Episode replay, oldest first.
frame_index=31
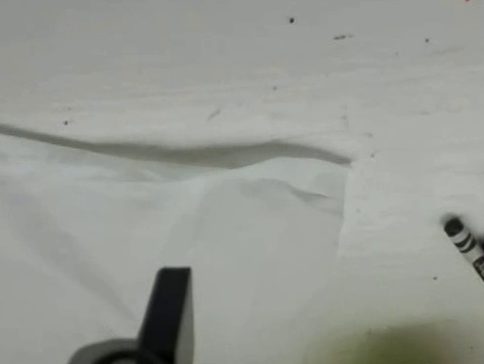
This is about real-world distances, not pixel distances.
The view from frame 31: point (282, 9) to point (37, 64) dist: 10.2 centimetres
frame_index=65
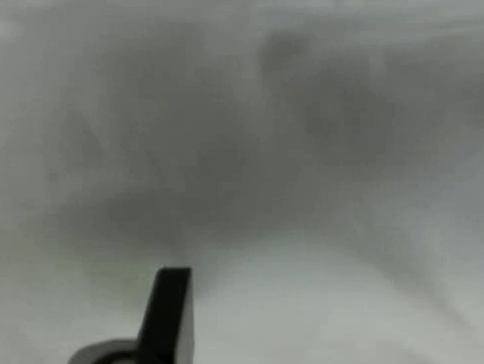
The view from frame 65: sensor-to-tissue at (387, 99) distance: 15.7 centimetres
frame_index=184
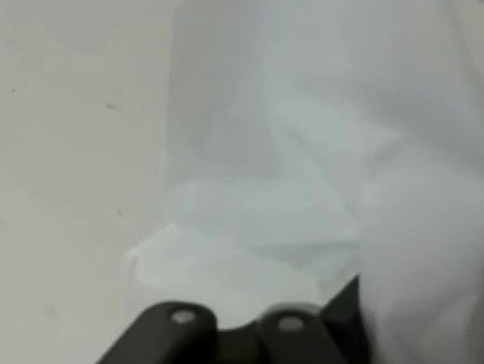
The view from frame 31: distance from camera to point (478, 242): 33.1 centimetres
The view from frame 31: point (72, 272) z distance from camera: 33.4 centimetres
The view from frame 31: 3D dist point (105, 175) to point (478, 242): 17.0 centimetres
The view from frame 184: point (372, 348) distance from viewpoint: 12.1 centimetres
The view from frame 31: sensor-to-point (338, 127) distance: 31.0 centimetres
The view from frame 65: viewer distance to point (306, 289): 17.2 centimetres
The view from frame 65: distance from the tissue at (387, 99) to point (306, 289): 4.8 centimetres
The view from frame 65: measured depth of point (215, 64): 15.2 centimetres
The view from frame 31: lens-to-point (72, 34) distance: 29.6 centimetres
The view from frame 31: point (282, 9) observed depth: 29.2 centimetres
